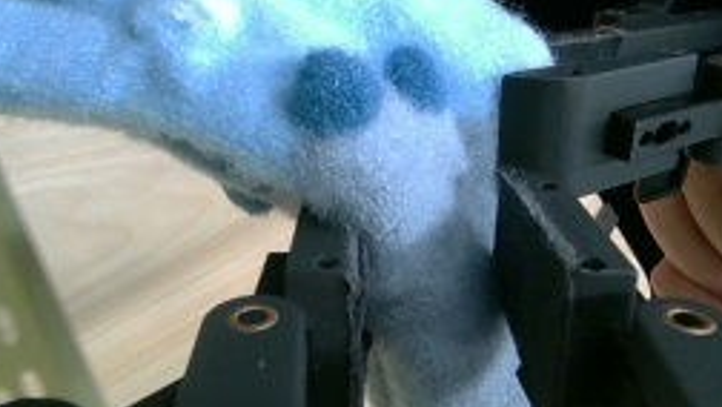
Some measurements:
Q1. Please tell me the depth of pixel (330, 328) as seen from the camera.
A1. 7.5 centimetres

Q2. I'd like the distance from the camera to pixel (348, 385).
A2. 7.7 centimetres

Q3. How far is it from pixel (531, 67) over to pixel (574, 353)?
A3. 5.6 centimetres

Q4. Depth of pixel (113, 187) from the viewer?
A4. 24.7 centimetres

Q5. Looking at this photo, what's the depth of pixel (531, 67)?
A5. 10.9 centimetres

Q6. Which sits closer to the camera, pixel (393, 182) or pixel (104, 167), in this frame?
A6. pixel (393, 182)

